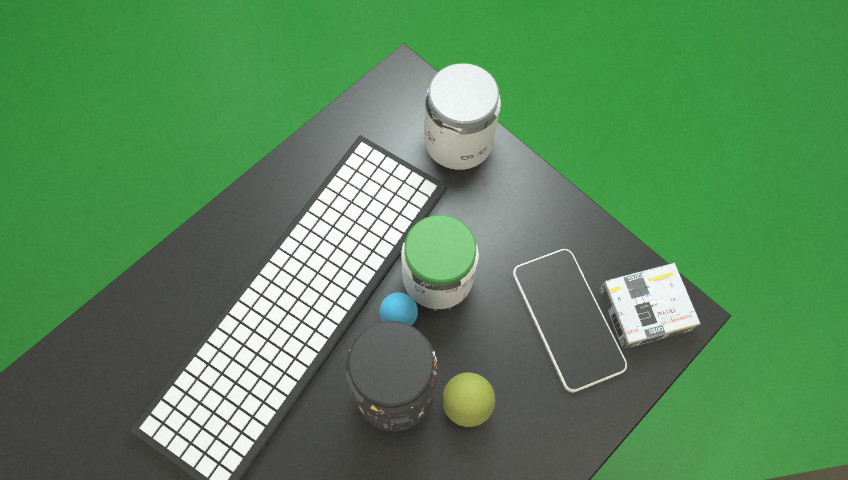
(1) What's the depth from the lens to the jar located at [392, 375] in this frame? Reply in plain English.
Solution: Roughly 0.683 m.
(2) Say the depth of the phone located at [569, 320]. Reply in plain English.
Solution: 0.850 m or so.
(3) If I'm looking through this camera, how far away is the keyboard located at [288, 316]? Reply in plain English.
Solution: That's 0.838 m.
